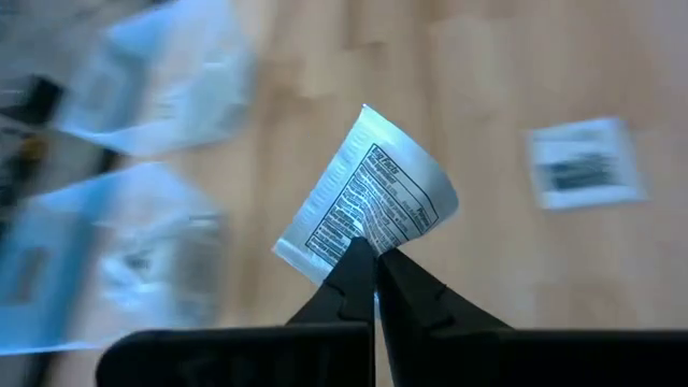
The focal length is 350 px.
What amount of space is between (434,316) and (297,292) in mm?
219

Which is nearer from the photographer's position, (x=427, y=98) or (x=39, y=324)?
(x=427, y=98)

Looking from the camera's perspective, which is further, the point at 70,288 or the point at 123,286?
the point at 70,288

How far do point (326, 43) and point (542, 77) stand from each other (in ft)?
0.691

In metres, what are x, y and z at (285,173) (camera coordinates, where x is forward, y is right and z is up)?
(0.319, -0.056, 0.021)

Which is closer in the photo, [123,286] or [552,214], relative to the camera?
[552,214]

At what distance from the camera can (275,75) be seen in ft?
1.235

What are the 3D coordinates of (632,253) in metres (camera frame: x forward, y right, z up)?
(0.192, 0.159, -0.032)

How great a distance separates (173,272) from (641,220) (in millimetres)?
308

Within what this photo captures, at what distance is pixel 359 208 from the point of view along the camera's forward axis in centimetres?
10.9

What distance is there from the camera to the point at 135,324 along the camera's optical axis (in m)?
0.322

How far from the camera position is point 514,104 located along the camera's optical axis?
0.829 ft

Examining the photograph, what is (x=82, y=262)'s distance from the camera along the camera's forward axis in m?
0.380

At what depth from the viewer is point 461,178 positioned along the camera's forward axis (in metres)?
0.249

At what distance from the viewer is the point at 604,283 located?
0.192 m

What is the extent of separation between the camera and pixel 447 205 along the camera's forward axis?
10.3 cm

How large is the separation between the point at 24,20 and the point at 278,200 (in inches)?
170.68

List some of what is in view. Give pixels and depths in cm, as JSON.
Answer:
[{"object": "white packet", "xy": [368, 201], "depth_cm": 10.7}]
